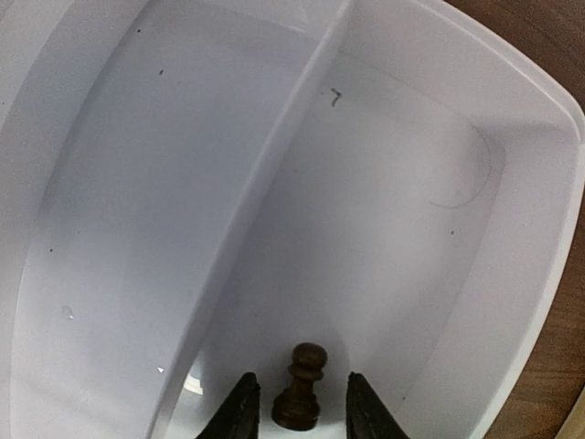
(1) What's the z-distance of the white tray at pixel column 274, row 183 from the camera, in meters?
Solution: About 0.09 meters
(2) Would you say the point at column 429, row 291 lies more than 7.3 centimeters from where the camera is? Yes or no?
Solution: Yes
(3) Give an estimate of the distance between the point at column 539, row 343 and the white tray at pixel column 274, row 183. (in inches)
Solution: About 5 inches
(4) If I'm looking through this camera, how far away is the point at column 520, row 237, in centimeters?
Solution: About 8 centimeters
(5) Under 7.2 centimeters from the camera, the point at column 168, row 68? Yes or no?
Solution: No
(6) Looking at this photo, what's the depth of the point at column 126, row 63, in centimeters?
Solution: About 9 centimeters
